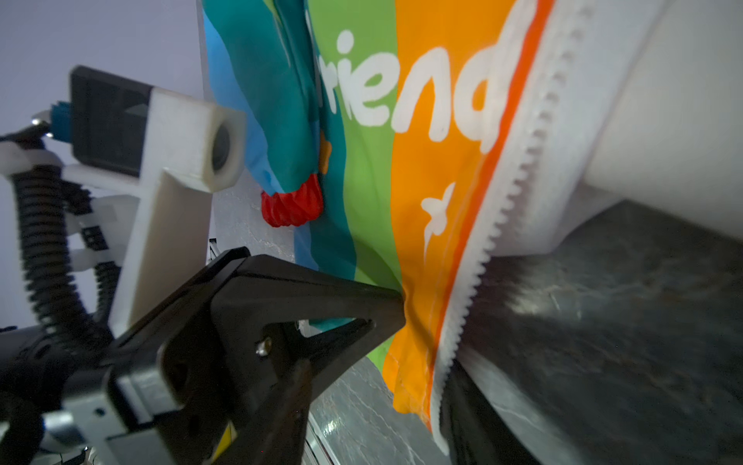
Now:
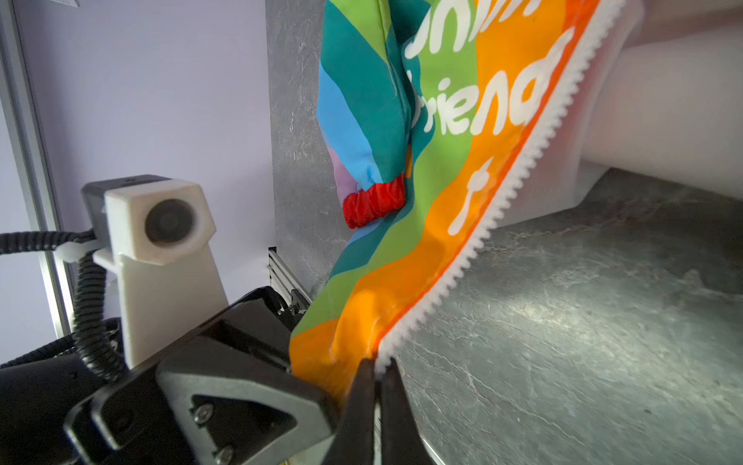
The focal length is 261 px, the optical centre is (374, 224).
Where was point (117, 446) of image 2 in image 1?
moved
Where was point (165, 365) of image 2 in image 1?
moved
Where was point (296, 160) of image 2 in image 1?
hidden
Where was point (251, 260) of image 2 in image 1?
hidden
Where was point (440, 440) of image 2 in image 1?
out of view
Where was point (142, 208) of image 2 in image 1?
moved
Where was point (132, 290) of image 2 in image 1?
moved
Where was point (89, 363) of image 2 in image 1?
moved
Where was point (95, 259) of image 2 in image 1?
moved
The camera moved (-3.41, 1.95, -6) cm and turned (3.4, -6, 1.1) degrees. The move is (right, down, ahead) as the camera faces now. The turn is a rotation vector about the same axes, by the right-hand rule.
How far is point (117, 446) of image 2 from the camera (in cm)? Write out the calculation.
Same point in image 1: it moved, so can't triangulate
Depth by eye ~ 10.3 cm
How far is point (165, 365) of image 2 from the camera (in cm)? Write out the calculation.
Same point in image 1: it moved, so can't triangulate
Depth by eye ~ 11.3 cm
